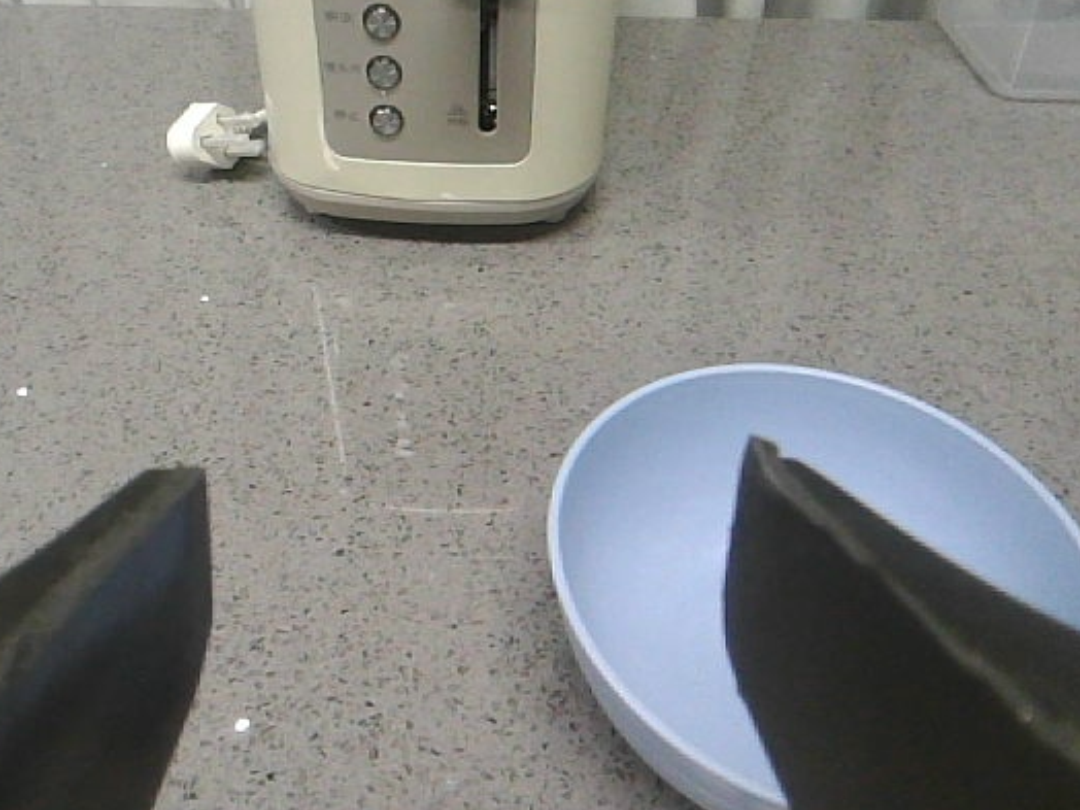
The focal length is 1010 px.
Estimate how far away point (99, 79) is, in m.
0.571
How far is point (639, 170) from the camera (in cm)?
49.6
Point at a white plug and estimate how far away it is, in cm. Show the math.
Pixel: (209, 137)
Endpoints: (215, 104), (215, 167)
Size in pixels = 167 - 104 = 63 px
Physical size: about 3.0 cm
Distance from the camera = focal length * physical size / size in pixels = 1010 * 3.0 / 63 = 48.1 cm
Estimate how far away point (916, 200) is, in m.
0.473
